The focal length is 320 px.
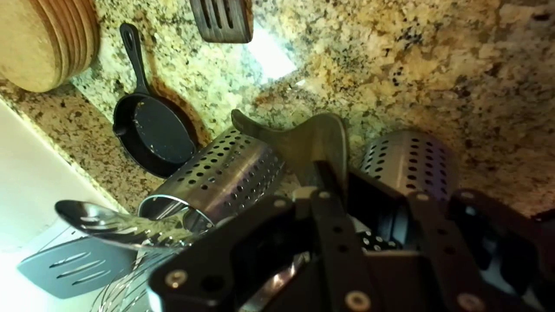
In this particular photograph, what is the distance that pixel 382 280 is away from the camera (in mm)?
85

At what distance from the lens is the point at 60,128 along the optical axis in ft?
1.758

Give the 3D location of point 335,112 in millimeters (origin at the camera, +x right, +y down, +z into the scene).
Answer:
(72, -57, 408)

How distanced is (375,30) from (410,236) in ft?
0.982

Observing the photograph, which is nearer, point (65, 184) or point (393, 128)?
point (393, 128)

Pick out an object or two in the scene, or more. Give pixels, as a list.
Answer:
- wooden spoon (311,140)

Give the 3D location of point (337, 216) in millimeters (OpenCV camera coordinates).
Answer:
(19, 20, 106)

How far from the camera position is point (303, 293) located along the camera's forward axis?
81 millimetres

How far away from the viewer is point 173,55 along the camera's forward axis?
0.462m

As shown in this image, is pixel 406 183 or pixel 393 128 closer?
pixel 406 183

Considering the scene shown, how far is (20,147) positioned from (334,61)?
500mm

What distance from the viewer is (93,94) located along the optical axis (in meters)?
0.577

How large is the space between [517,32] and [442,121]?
0.106 m

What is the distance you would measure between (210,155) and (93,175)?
0.933 ft

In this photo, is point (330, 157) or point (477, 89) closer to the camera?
point (330, 157)

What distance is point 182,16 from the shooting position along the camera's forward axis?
0.425 metres

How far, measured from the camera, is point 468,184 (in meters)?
0.391

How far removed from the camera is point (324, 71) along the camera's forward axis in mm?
386
